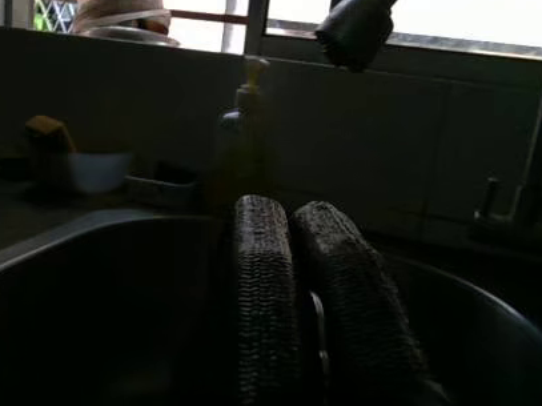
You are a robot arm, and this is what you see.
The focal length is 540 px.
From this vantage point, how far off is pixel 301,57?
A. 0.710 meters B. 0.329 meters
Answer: A
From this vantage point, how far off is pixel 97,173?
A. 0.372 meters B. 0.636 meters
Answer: B
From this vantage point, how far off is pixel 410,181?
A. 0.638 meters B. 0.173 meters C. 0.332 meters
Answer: A
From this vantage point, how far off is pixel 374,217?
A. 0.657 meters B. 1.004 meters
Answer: A
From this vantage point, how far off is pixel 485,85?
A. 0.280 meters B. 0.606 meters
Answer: B
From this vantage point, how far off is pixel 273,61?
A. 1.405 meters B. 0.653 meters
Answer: B
